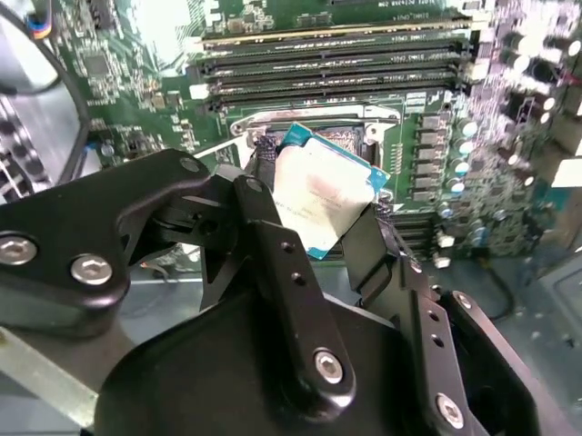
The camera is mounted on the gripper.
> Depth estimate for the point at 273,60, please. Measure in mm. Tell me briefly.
The camera is separated from the point at 273,60 by 196 mm.
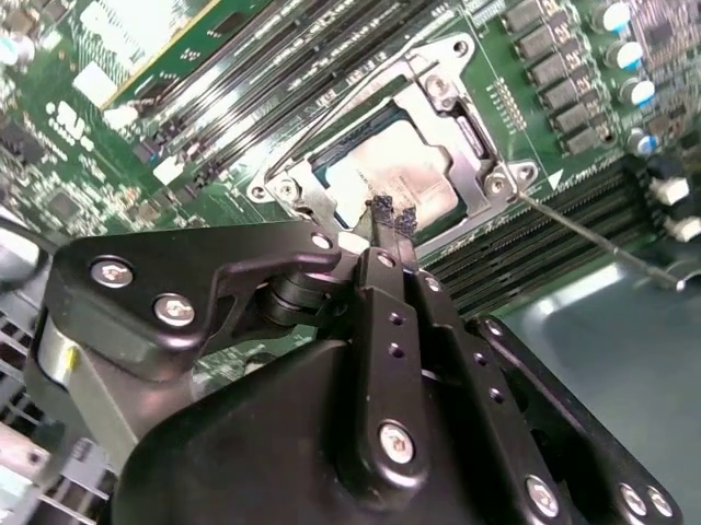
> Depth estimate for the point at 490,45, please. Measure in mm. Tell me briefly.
The camera is separated from the point at 490,45 by 150 mm.
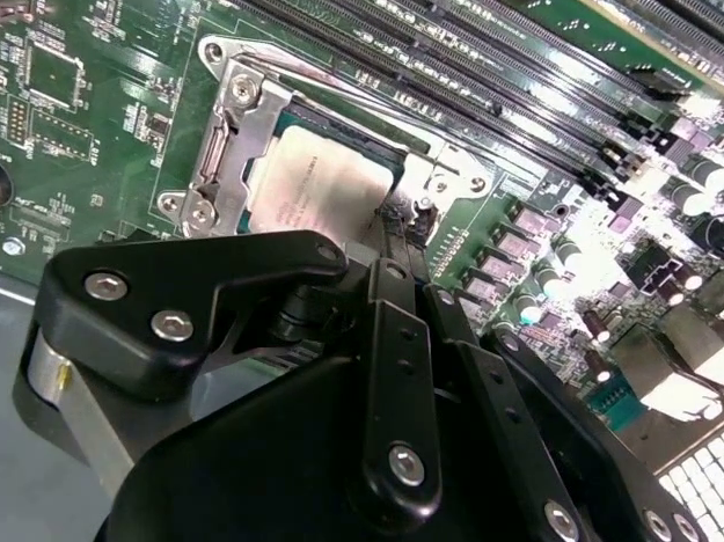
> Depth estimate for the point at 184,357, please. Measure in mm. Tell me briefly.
The camera is separated from the point at 184,357 by 68 mm.
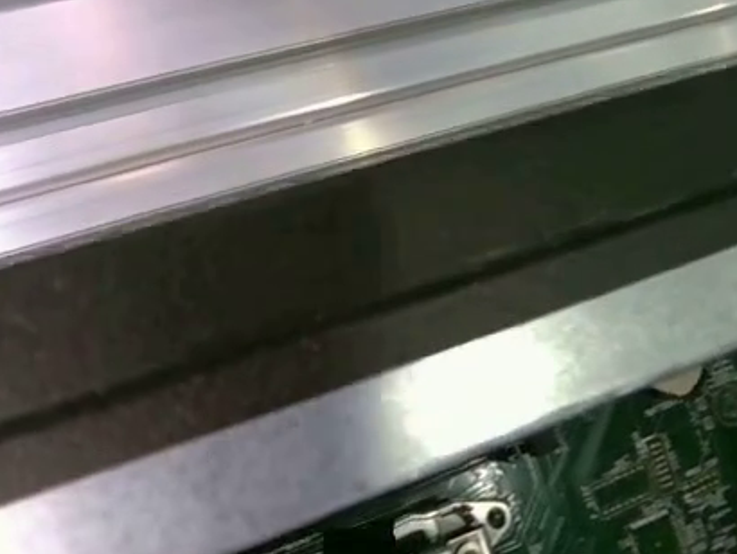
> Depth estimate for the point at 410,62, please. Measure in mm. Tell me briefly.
The camera is separated from the point at 410,62 by 236 mm.
